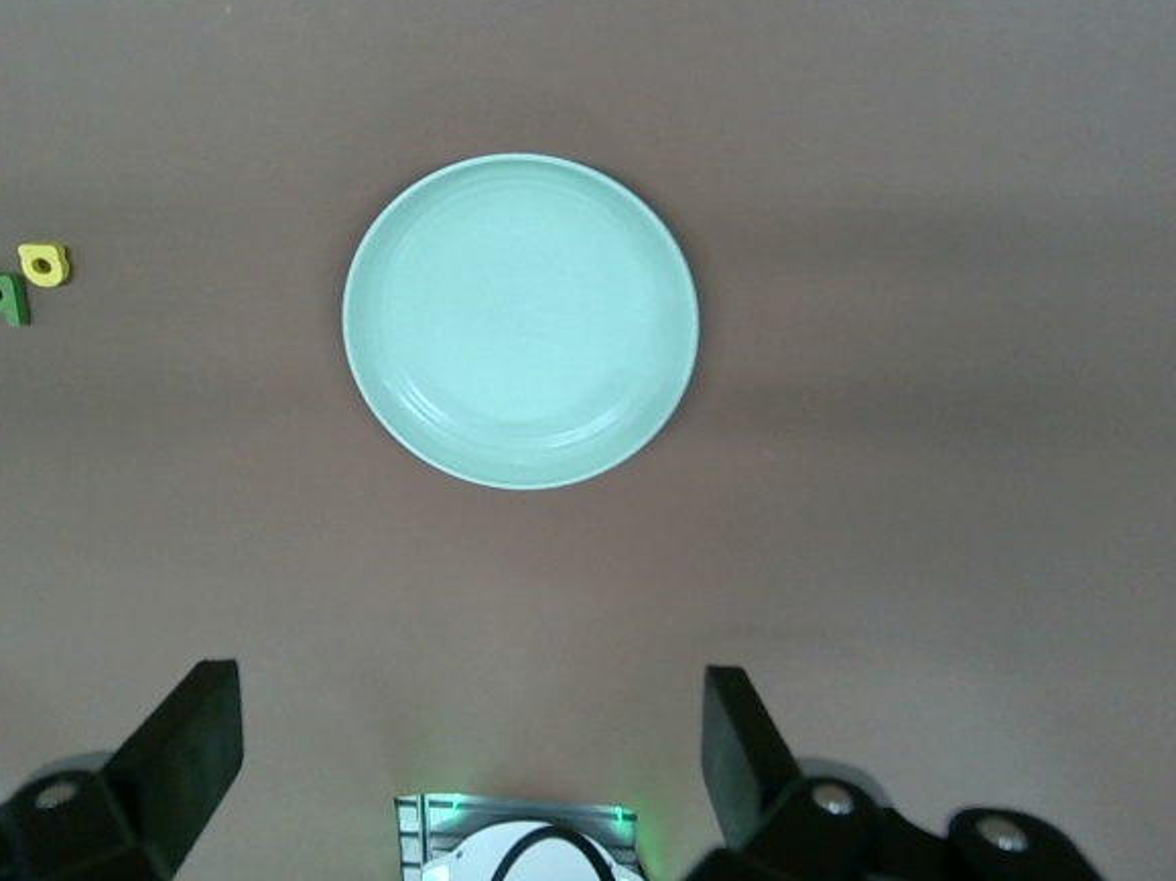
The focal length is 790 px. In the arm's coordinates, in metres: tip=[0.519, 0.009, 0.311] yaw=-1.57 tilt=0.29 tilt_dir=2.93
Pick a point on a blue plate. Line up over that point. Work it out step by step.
Blue plate: pixel (518, 317)
Going straight down, the gripper lands at: (540, 289)
Gap right in the picture ≈ -0.012 m
Gap up in the picture ≈ -0.018 m
Picture right, in the arm's axes = (cos(yaw), sin(yaw)) = (cos(-1.57), sin(-1.57)) = (0.001, -1.000)
Picture up, in the arm's axes = (-sin(yaw), cos(yaw)) = (1.000, 0.001)
Move = gap right × picture right + gap up × picture up = -0.012 × (0.001, -1.000) + (-0.018) × (1.000, 0.001) = (-0.018, 0.012) m
Target = tip + move = (0.519, 0.009) + (-0.018, 0.012) = (0.501, 0.021) m
Length of the move = √((-0.018)² + 0.012²) = 0.022 m
Lined up already (within 0.02 m)? 0.022 ≥ 0.02, so no
